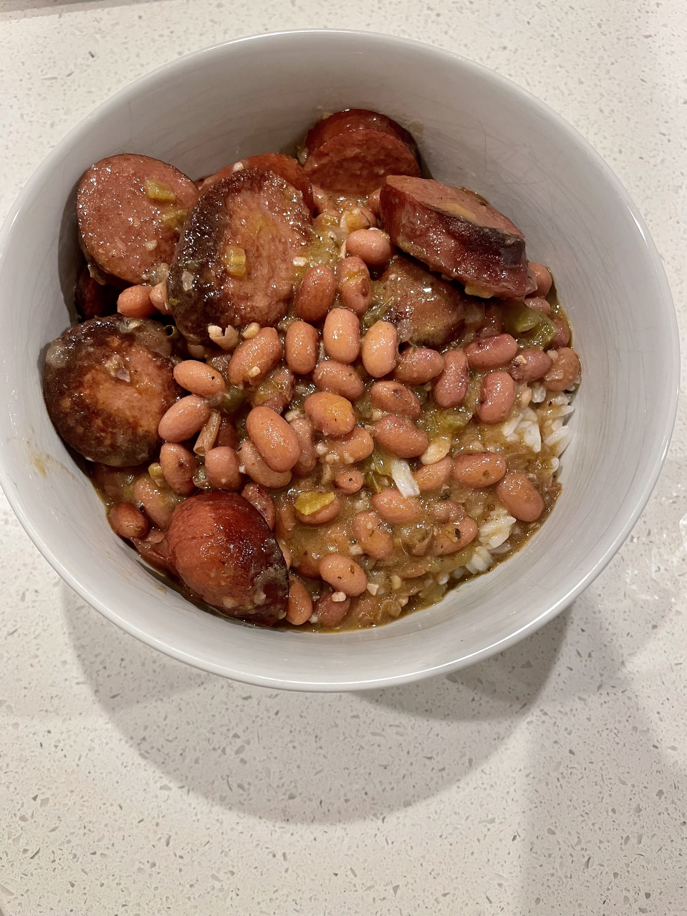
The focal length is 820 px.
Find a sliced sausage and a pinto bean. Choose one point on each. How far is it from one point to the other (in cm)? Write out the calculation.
Sliced sausage: pixel (238, 255), depth ~ 17.9 cm
Pinto bean: pixel (273, 438), depth ~ 17.2 cm
Offset across the image ~ 4.1 cm
Depth offset = 17.9 - 17.2 = 0.7 cm
Straight-line distance = sqrt(offset across the image**2 + depth offset**2) = sqrt(4.1**2 + 0.7**2) = 4.2 cm
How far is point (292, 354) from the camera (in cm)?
18.1
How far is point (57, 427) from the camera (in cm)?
17.8
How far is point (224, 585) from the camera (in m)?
0.168
